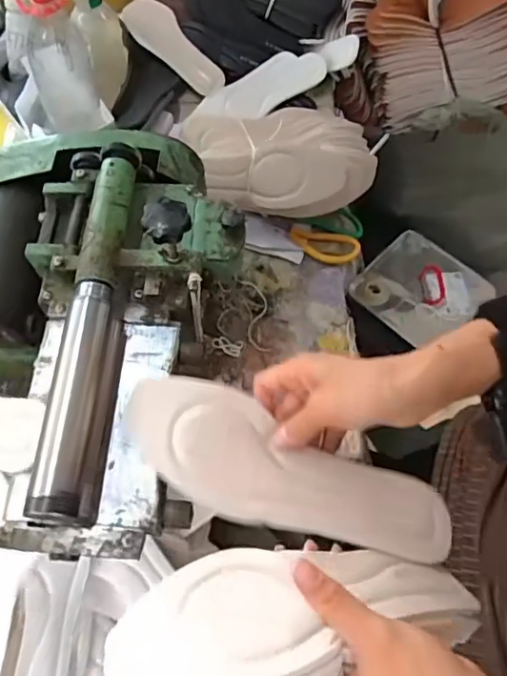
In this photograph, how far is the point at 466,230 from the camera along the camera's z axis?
129.8cm

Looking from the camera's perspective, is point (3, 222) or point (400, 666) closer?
point (400, 666)

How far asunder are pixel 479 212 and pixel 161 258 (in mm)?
971

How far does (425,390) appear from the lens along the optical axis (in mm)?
390

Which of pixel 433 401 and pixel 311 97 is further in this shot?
pixel 311 97

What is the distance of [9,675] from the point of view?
2.131 feet

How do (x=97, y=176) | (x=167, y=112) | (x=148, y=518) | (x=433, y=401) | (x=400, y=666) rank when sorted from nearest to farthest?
(x=400, y=666), (x=433, y=401), (x=148, y=518), (x=97, y=176), (x=167, y=112)

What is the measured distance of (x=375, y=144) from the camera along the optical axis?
3.409ft

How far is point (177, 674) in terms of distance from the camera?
0.318 meters

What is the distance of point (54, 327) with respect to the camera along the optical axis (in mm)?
497

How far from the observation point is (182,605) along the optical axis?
349mm

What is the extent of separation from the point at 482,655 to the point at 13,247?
1.720 feet

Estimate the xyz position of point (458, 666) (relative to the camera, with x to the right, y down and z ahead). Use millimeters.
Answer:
(107, 169, 332)

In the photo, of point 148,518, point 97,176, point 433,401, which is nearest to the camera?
point 433,401

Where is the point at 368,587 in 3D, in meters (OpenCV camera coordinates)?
(0.069, 0.149, 0.374)

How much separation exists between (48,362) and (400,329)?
2.646 feet

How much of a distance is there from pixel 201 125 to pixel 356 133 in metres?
0.238

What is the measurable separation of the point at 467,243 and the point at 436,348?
106.1cm

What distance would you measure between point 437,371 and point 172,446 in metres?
0.194

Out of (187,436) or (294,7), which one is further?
(294,7)

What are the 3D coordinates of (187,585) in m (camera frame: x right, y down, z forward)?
(-0.041, 0.145, 0.362)

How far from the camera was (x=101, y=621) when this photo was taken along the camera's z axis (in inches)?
27.78

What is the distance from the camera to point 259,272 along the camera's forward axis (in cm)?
73.1
